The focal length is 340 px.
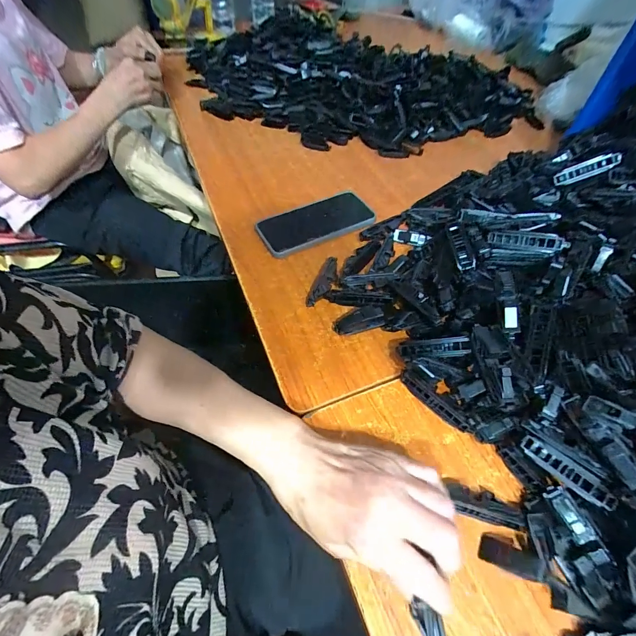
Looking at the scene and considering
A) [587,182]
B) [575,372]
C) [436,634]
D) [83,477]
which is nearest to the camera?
[83,477]

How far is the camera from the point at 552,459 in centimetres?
29.1

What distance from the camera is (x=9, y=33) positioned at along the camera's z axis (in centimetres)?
58.0

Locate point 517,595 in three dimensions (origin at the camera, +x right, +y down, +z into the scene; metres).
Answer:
(0.148, 0.206, 0.255)

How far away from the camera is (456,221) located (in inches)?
17.63

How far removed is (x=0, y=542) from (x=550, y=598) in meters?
0.350

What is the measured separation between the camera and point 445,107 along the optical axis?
27.89 inches

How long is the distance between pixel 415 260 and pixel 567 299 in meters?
0.165

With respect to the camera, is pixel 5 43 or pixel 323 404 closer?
pixel 323 404

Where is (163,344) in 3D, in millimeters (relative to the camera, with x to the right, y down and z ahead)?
(-155, 26, 343)

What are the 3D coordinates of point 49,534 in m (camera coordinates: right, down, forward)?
(-0.139, 0.112, 0.177)

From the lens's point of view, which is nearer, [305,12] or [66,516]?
[66,516]

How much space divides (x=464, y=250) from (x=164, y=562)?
0.417 meters

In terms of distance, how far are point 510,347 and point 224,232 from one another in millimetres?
384

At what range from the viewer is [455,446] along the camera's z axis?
0.317 m

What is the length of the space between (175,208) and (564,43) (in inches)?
43.33

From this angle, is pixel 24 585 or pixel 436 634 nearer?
pixel 24 585

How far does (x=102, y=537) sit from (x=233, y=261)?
329mm

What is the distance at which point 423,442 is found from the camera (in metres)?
0.318

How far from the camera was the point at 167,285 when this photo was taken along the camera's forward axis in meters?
0.842

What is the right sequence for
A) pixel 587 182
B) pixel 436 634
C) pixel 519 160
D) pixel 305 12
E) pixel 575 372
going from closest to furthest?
pixel 436 634, pixel 575 372, pixel 587 182, pixel 519 160, pixel 305 12

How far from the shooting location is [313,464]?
10.18 inches

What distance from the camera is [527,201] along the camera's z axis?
1.554 ft
